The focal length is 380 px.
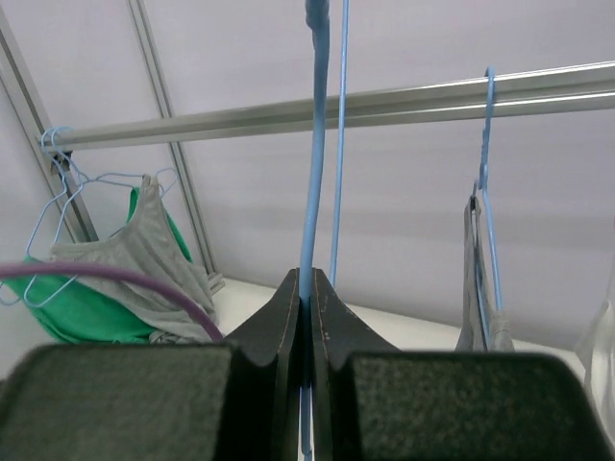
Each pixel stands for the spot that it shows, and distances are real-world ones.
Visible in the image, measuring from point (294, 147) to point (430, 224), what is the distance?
0.33 m

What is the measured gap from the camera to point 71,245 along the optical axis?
63.8 centimetres

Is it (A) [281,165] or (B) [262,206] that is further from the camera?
(B) [262,206]

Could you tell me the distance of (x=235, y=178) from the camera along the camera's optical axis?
954mm

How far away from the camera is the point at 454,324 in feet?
2.65

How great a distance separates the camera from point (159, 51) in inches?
35.01

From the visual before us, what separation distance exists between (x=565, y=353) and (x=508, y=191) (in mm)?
322

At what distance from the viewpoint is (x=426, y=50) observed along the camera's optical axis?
611 mm

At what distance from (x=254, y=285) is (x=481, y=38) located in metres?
0.78

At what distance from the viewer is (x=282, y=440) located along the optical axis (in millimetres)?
69

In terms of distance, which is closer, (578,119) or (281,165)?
(578,119)

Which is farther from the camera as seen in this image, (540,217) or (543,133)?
(540,217)

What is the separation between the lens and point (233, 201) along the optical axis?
39.10 inches

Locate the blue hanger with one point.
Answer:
(316,144)

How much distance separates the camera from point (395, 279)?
83.8cm

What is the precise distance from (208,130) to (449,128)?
1.365 feet

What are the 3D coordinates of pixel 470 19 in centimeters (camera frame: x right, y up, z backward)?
(24.6, 32.8, -56.3)

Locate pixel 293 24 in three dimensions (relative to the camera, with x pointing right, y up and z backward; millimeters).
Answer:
(-28, 392, -692)
